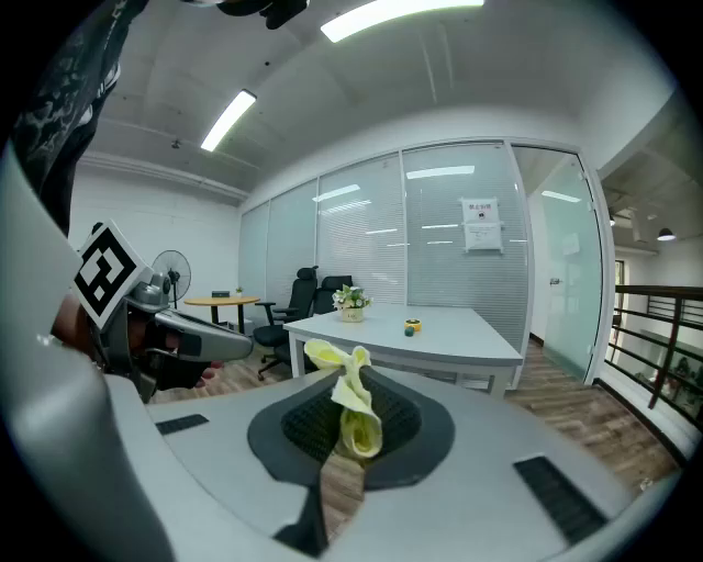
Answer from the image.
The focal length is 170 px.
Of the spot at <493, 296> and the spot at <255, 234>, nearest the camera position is the spot at <493, 296>.
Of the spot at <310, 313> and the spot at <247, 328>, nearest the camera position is the spot at <310, 313>.
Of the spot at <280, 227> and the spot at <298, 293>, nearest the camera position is the spot at <298, 293>.
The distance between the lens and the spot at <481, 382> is 1.2 m.
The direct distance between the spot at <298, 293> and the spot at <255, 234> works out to 1.9 m.
